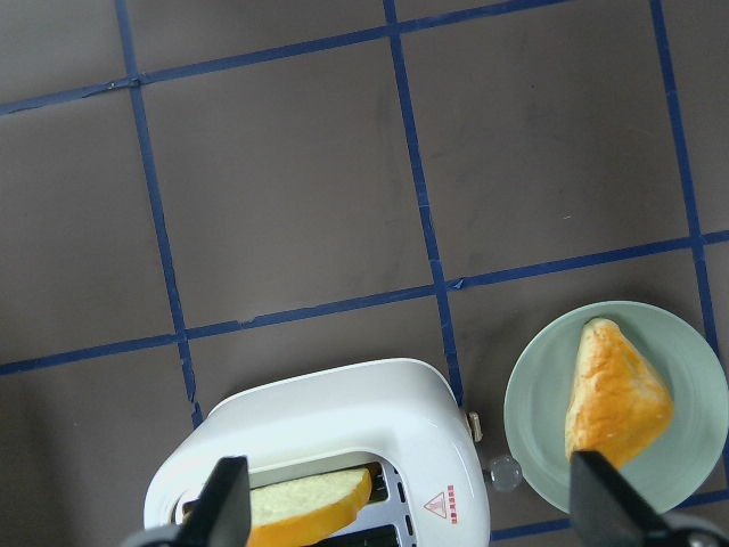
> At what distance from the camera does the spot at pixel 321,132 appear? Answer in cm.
48.0 cm
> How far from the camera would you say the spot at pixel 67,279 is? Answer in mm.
489 mm
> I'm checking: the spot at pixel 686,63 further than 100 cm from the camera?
nope
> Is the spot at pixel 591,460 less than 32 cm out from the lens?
yep
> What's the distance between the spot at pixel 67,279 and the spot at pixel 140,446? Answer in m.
0.170 m
